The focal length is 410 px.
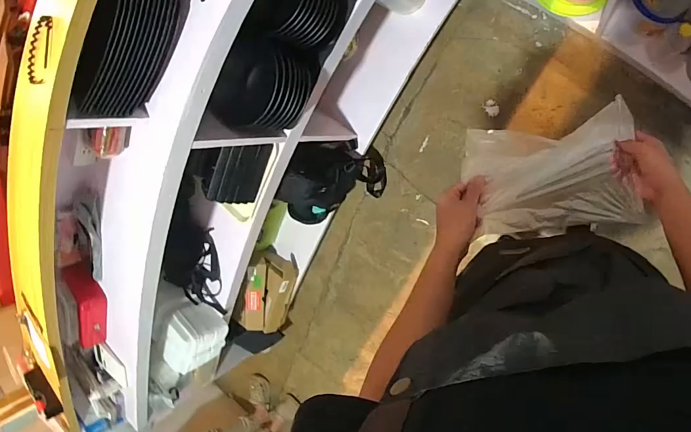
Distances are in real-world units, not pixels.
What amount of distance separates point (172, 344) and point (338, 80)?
97.0cm

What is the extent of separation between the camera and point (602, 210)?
1.471ft

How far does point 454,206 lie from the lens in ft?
1.721

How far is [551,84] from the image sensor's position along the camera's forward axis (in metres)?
1.080

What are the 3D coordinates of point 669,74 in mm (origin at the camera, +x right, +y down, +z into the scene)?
(889, -407, 813)

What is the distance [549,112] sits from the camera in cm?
110.4

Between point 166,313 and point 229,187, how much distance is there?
48.9 centimetres

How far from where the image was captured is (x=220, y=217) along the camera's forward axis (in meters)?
1.128

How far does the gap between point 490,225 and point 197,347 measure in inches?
39.15

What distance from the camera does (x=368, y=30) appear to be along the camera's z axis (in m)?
1.197

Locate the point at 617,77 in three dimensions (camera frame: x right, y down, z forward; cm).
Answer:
(80.7, -43.1, 97.2)

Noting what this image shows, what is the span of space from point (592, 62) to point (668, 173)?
86.9 cm

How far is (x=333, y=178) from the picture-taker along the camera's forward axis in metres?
1.229

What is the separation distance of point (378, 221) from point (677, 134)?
1058 mm

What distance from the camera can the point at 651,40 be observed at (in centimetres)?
80.0

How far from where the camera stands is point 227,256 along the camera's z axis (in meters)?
1.171

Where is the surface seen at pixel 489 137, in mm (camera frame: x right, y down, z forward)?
(211, -117, 563)
